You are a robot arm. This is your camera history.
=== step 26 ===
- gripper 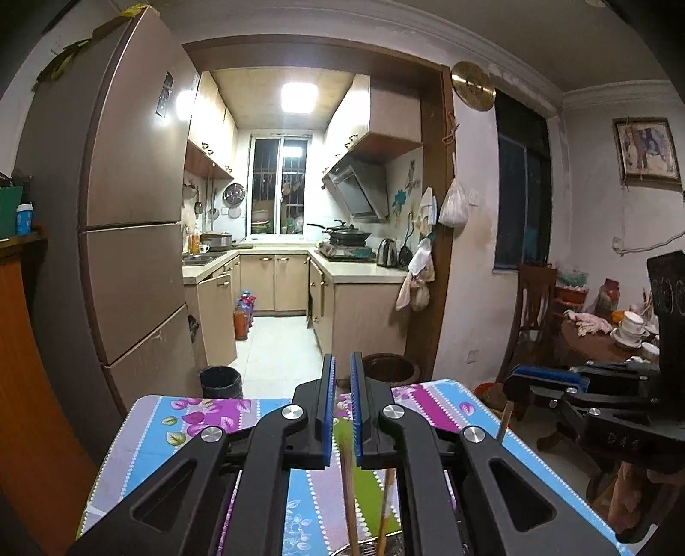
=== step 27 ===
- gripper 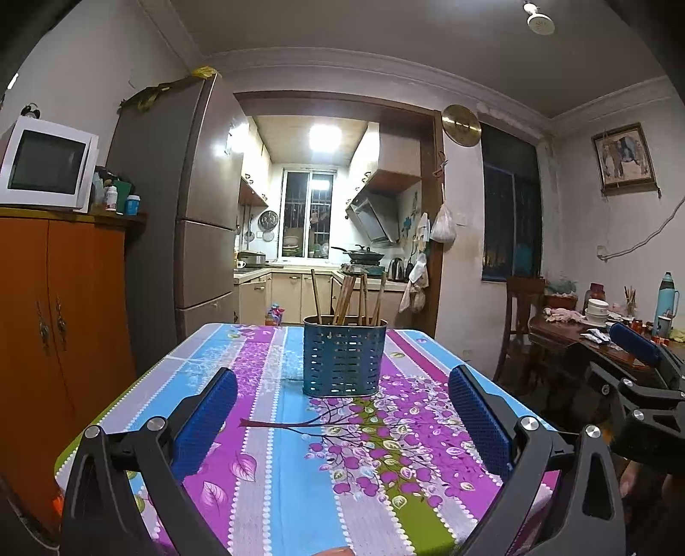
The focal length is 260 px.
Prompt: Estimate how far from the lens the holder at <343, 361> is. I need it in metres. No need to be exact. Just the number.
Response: 0.5

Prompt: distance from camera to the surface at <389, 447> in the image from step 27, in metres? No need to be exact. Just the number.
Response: 0.3

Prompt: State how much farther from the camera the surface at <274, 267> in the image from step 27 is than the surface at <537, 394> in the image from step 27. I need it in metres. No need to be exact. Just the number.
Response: 1.8

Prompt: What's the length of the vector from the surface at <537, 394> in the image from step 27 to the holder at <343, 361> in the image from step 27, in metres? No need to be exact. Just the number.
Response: 2.0

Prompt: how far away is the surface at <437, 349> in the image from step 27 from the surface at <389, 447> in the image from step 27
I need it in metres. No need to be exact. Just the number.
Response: 0.5

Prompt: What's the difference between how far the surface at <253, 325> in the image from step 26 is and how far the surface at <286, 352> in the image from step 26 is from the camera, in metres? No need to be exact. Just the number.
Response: 0.5

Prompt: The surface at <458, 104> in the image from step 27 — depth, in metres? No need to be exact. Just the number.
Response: 1.5

